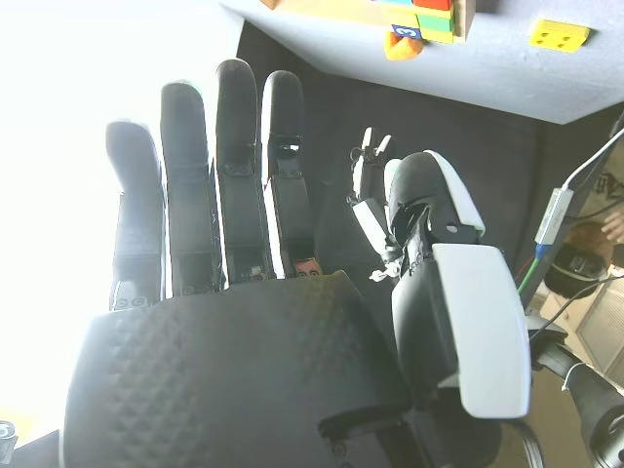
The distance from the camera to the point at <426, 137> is 85.5 centimetres.
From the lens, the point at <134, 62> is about 46.1 centimetres away.
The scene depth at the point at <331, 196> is 93.9 centimetres.
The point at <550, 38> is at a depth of 28.5 centimetres.
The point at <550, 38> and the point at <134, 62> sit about 54.2 centimetres from each other.
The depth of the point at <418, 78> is 58.7 centimetres.
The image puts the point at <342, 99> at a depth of 84.7 centimetres.
